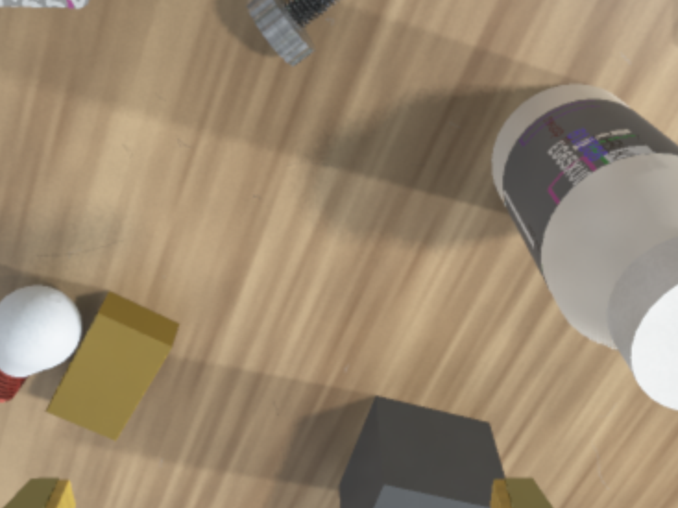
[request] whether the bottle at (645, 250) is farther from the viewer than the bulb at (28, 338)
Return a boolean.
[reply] False
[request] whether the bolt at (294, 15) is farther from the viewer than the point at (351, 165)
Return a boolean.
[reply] False
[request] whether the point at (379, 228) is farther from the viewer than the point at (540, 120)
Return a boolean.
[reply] True
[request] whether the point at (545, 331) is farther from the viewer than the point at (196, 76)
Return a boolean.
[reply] True
